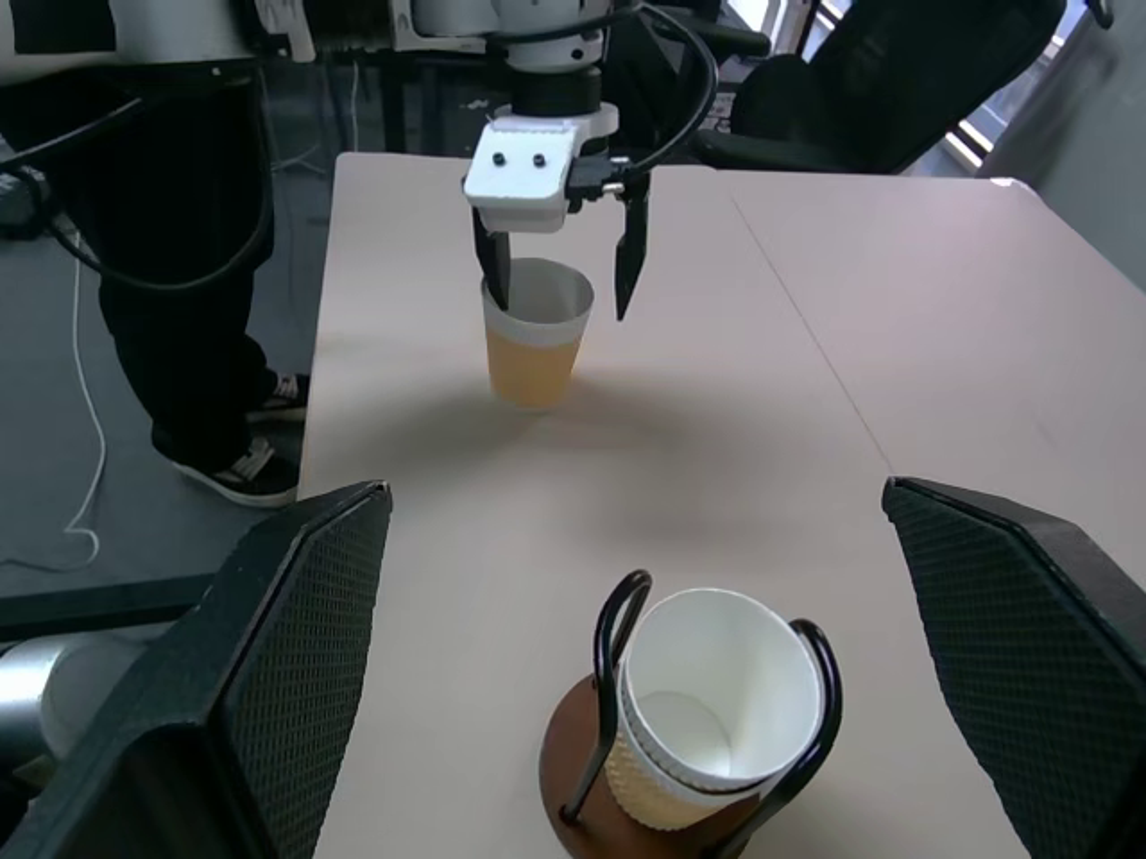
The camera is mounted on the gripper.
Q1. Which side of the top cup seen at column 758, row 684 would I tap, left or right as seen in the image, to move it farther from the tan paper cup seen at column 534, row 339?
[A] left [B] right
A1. A

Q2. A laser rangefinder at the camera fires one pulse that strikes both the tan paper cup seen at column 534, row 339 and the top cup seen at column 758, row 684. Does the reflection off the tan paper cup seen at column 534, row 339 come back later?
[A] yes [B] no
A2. A

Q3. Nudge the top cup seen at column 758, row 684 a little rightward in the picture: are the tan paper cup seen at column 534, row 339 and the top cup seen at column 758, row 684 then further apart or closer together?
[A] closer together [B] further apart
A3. B

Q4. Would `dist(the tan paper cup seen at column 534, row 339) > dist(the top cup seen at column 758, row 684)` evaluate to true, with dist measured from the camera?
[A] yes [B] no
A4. A

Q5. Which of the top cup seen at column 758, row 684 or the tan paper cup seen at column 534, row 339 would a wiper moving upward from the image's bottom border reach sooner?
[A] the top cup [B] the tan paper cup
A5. A

